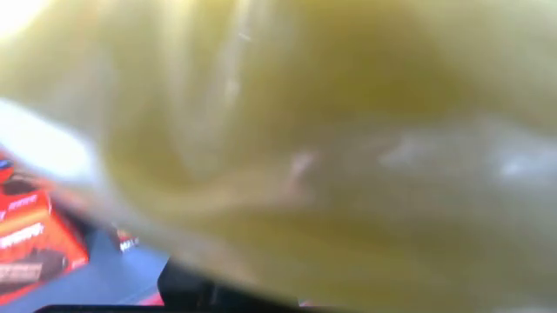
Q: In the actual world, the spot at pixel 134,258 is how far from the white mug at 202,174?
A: There isn't a white mug in this view.
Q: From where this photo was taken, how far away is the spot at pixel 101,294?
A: 12.8in
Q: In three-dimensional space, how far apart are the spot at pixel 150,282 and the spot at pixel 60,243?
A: 4.2in
